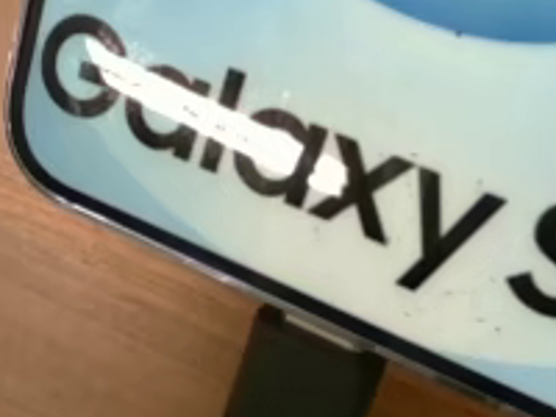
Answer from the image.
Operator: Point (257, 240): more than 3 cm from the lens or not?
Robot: Yep.
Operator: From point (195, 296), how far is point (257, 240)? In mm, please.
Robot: It's about 243 mm.
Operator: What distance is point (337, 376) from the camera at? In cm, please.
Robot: It's 7.5 cm away.
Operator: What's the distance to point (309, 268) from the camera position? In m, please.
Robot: 0.070 m.
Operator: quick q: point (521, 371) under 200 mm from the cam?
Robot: Yep.
